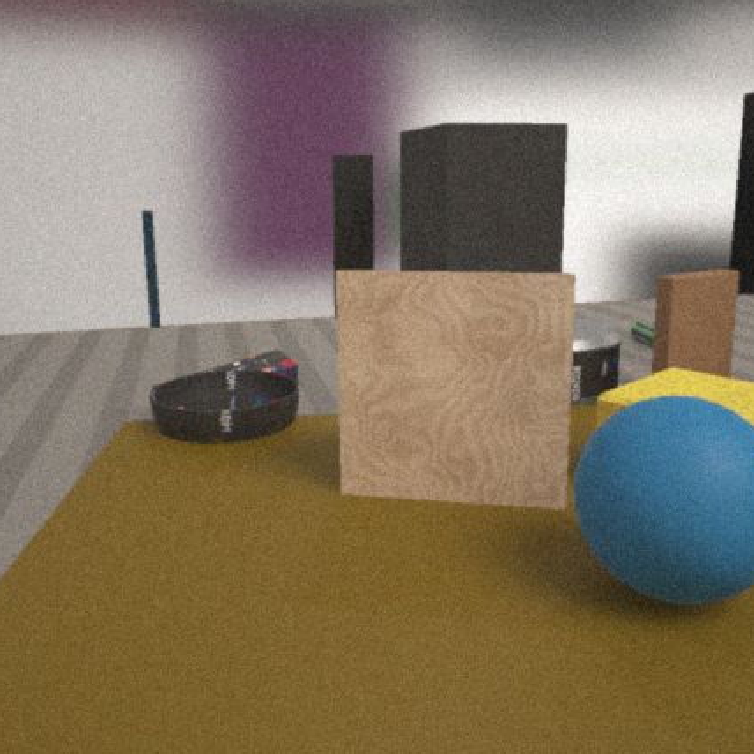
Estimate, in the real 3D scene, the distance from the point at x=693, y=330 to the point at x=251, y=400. 22.5 cm
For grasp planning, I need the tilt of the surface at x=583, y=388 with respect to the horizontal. 89 degrees
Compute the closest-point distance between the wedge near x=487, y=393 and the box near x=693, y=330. 6.6 cm
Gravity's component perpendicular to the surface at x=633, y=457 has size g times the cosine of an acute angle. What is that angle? 51 degrees
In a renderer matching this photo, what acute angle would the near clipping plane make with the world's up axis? 15 degrees
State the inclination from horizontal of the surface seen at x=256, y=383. 83 degrees
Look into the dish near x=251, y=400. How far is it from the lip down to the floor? 1.4 cm
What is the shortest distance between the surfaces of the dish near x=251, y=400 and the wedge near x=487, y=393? 4.1 cm
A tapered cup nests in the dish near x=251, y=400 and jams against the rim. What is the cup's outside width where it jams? 6.9 cm
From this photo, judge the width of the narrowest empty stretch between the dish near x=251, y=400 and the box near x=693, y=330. 17.4 cm
